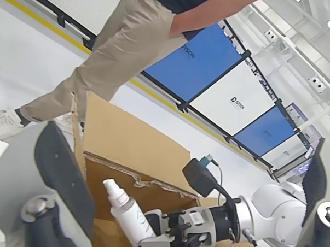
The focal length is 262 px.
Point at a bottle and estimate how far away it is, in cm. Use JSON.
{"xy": [127, 212], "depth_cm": 39.1}
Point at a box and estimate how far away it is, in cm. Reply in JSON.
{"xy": [130, 151], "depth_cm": 46.6}
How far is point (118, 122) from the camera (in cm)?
47.8
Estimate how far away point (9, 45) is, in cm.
155.8
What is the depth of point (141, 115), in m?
2.502
